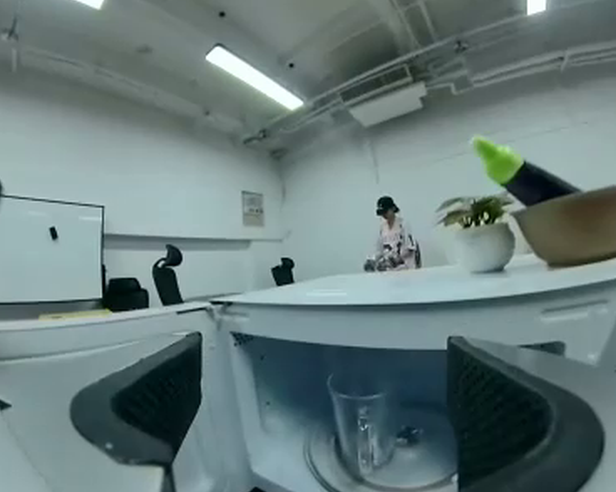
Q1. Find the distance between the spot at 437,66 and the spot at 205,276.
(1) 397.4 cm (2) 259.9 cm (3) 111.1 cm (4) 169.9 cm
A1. (1) 397.4 cm

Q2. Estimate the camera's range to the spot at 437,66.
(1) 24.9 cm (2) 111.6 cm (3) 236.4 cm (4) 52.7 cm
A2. (3) 236.4 cm

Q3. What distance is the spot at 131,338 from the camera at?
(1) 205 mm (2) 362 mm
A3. (1) 205 mm

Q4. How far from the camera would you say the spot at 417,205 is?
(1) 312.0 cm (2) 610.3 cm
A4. (1) 312.0 cm

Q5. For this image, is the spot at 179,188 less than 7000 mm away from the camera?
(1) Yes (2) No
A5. (1) Yes

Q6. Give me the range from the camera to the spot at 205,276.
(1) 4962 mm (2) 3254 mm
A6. (2) 3254 mm

